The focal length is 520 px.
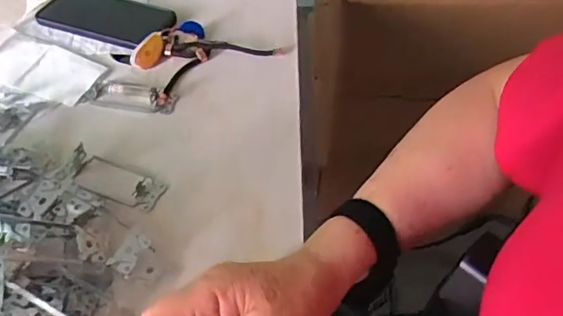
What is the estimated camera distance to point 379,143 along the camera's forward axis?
3.339 feet

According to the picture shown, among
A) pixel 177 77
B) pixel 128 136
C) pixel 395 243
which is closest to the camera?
pixel 395 243

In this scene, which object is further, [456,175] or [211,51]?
[211,51]

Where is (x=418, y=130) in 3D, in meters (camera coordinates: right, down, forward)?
(0.112, -0.023, 0.421)

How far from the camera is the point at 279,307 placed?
327 millimetres

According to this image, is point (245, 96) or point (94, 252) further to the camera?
point (245, 96)

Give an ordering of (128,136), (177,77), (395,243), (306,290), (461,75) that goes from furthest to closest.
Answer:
1. (461,75)
2. (177,77)
3. (128,136)
4. (395,243)
5. (306,290)

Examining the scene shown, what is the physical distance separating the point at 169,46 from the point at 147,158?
0.159 metres

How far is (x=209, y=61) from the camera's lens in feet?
1.886

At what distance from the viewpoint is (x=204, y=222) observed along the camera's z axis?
454mm

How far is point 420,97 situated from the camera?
0.955 meters

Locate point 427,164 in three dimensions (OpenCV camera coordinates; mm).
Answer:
(111, 5, 393)

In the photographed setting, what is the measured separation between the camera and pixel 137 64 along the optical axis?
0.582m

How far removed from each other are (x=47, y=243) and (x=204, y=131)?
0.581 feet

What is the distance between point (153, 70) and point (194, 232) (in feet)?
0.719

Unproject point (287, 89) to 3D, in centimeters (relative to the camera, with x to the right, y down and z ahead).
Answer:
(0.6, -7.2, 54.2)

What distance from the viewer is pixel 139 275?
0.409 m

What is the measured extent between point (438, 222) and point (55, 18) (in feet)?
1.670

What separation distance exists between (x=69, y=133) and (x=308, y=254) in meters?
0.286

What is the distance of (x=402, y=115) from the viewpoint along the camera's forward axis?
3.224 ft

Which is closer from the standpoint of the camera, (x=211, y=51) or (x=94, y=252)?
(x=94, y=252)

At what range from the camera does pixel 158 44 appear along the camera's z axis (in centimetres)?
58.6

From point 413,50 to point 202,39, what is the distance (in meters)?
0.423
